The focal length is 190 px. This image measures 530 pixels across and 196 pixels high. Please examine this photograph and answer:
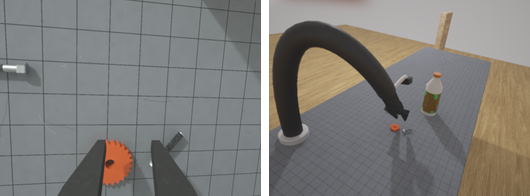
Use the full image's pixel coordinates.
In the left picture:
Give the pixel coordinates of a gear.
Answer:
(119,162)

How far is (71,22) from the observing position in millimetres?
151

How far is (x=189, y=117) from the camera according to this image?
0.579 feet

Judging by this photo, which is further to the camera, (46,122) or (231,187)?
(231,187)

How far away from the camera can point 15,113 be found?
0.504 feet

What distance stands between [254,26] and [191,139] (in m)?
0.12

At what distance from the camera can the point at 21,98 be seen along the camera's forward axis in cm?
15.3

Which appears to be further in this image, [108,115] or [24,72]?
[108,115]

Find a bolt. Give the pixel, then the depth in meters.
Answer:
(170,144), 0.168 meters

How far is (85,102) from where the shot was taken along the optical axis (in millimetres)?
160

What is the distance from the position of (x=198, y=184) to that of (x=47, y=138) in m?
0.15

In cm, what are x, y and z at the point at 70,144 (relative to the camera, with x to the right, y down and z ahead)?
(-5.1, 3.9, 16.3)

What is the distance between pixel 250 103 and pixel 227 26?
7.6cm

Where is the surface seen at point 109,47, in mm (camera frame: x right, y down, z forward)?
(-17, -41, 158)

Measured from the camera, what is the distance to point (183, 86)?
6.76 inches

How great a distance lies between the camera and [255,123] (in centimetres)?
18.8

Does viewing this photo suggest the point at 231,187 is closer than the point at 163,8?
No

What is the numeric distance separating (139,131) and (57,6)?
0.12 m

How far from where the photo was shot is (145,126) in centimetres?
17.1
